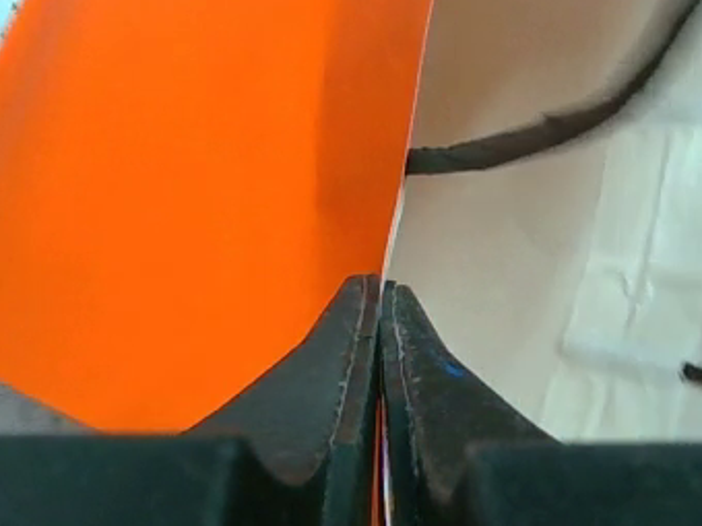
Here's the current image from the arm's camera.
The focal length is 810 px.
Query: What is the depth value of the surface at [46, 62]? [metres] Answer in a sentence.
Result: The estimated depth of the surface at [46, 62] from the camera is 0.271 metres.
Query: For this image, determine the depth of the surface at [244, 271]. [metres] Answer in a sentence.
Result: From the lens, the surface at [244, 271] is about 0.178 metres away.
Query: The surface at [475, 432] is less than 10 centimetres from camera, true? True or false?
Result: true
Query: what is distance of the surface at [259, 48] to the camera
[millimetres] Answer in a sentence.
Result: The z-distance from the camera to the surface at [259, 48] is 196 millimetres.
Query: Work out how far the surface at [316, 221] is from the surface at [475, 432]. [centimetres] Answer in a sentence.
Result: The estimated distance from the surface at [475, 432] to the surface at [316, 221] is 8.9 centimetres.
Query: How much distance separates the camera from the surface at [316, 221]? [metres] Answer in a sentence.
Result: In camera coordinates, the surface at [316, 221] has a depth of 0.164 metres.
